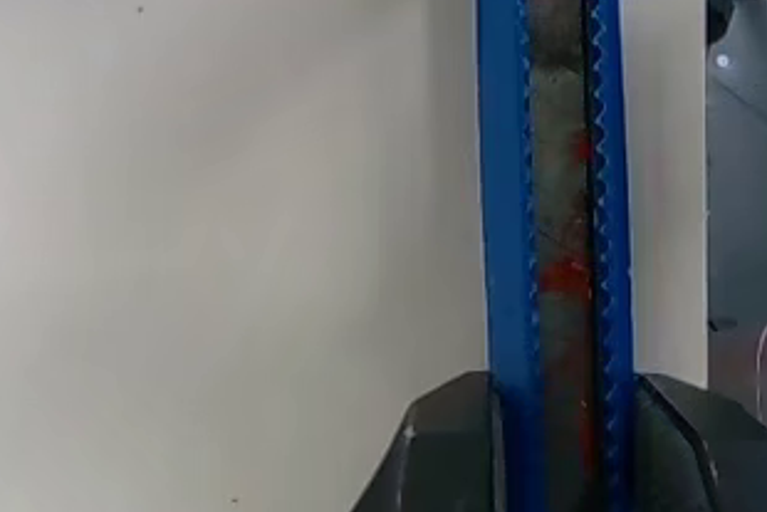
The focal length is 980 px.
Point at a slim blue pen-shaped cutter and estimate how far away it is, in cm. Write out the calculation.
Position in the image: (550, 221)
Edge pixels: (485, 230), (626, 225)
Size in the image = sqrt((626 - 485)^2 + (230 - 225)^2) = 141 px
Actual size: about 1.4 cm
Depth = focal length * actual size / size in the image = 980 * 1.4 / 141 = 9.7 cm
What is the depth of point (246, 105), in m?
0.11
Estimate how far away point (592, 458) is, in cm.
9.6
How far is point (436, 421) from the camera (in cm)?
8.0
